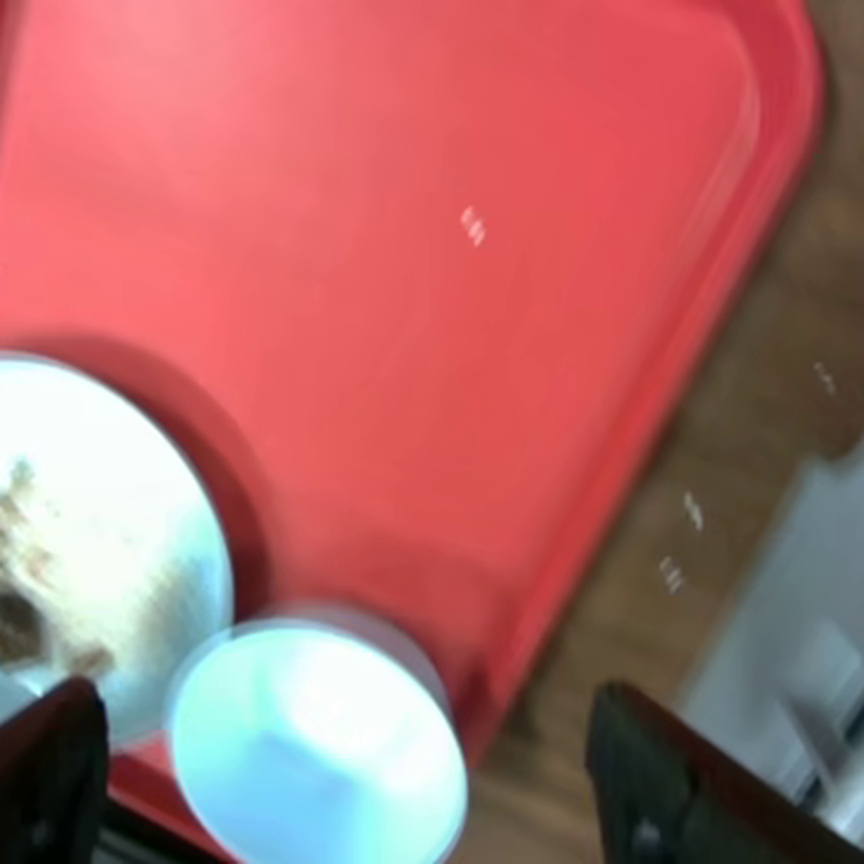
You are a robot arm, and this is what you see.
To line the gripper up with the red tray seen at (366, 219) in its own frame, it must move 2.1 cm up.
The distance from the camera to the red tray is 29.4 cm.
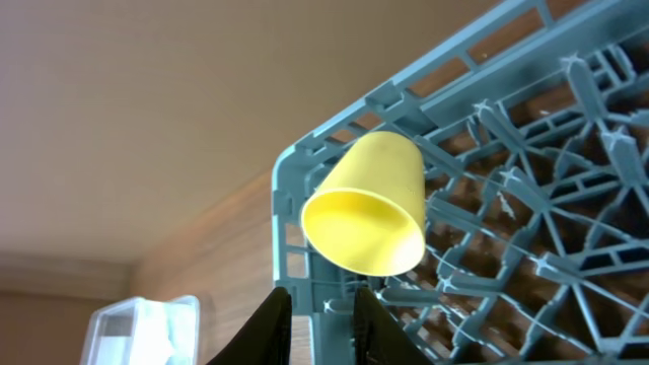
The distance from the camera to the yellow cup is 21.5 cm.
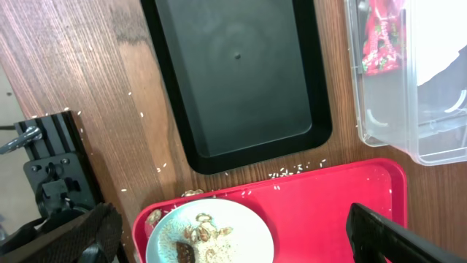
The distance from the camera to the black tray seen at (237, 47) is 30.8 cm.
